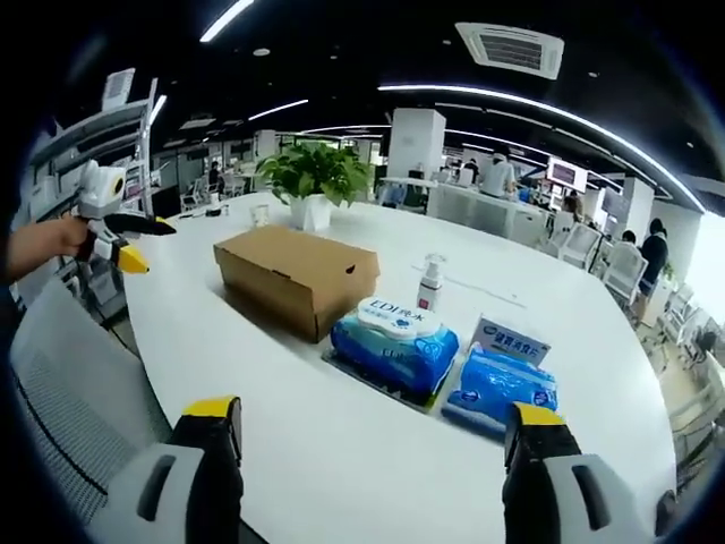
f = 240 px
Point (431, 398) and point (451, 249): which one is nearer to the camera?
point (431, 398)
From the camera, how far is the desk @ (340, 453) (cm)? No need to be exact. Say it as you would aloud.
twenty centimetres
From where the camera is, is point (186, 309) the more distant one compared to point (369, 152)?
no
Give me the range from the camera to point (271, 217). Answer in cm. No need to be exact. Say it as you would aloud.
ninety-four centimetres
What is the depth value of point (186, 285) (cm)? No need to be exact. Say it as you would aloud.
forty-three centimetres
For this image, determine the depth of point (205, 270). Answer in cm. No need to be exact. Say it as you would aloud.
forty-nine centimetres
